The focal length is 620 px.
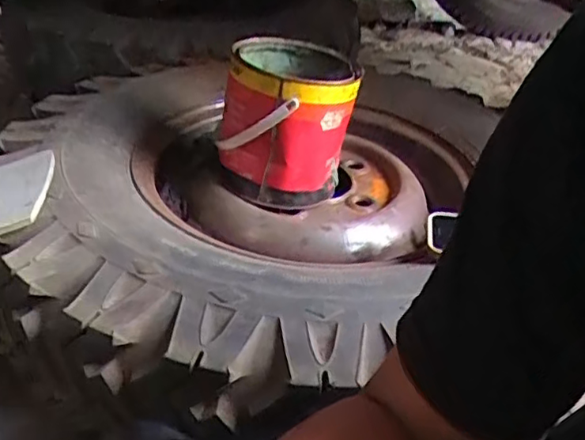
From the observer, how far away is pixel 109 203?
0.654 metres

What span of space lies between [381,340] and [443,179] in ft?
1.381

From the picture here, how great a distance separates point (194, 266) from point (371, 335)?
16.5cm

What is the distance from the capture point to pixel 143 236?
1.900ft

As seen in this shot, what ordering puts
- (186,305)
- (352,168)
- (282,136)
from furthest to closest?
(352,168), (282,136), (186,305)

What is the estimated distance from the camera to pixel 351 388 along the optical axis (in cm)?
47.2

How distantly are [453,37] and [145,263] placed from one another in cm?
149.6

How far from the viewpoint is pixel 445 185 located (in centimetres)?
87.2

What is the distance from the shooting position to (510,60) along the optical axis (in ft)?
5.538

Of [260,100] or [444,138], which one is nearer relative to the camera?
[260,100]

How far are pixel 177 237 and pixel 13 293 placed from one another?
5.98 inches

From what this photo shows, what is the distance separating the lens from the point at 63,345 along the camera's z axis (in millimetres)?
528

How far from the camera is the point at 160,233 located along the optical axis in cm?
58.5

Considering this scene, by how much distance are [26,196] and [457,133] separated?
1.959 ft

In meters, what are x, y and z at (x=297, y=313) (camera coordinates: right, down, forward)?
(0.004, 0.078, 0.515)

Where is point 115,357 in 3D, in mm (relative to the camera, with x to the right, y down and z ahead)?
(-145, 112, 506)

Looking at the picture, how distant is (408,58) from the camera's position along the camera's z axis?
1.598 metres

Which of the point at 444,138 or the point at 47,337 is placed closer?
the point at 47,337

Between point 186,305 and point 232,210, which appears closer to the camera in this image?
point 186,305

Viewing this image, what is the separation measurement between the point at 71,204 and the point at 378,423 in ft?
1.355

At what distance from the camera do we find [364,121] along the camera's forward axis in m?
0.792

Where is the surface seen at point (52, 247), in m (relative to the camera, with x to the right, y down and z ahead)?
(-0.216, 0.025, 0.558)

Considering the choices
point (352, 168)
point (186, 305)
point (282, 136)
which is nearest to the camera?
point (186, 305)
